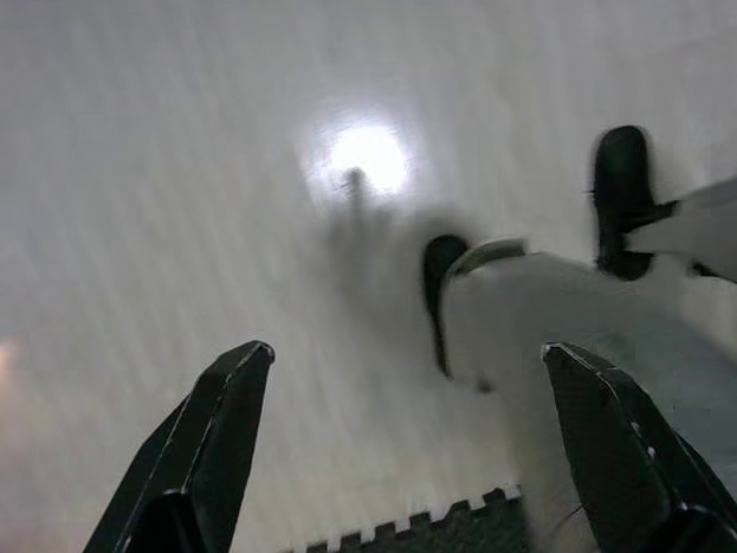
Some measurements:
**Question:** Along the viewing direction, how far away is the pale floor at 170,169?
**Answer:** 25 inches.

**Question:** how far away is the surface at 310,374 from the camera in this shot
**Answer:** 26 inches.

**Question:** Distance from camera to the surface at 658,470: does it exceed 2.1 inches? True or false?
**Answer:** True.

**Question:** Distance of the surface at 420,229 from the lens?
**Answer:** 25 inches.

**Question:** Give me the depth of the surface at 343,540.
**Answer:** 28 inches.

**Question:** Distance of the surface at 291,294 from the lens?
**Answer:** 26 inches.

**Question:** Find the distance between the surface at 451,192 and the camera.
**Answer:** 24 inches.

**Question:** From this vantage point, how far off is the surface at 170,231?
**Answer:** 25 inches.

